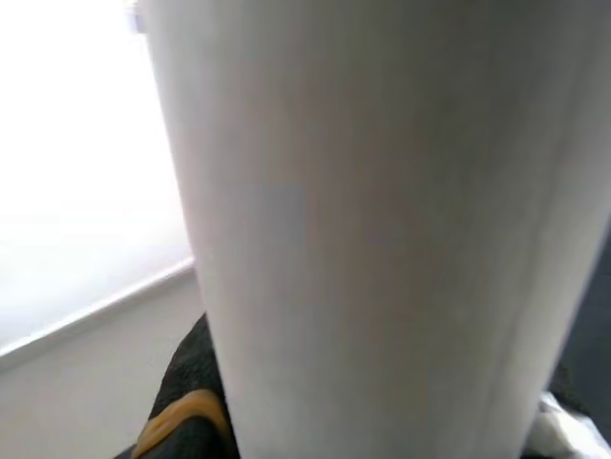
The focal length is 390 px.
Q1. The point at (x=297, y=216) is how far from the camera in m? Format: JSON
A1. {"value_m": 0.049}

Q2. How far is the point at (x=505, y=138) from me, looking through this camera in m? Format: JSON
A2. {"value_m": 0.043}

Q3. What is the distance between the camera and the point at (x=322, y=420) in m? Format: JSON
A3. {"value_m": 0.062}

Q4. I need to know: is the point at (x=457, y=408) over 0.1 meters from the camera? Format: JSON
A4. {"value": false}

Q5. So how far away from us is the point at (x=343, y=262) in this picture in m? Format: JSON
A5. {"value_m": 0.050}

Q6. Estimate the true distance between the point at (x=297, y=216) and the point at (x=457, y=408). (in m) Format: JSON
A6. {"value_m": 0.041}

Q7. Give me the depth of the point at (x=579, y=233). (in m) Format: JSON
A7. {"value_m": 0.054}

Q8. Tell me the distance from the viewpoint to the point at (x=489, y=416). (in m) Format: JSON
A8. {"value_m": 0.063}

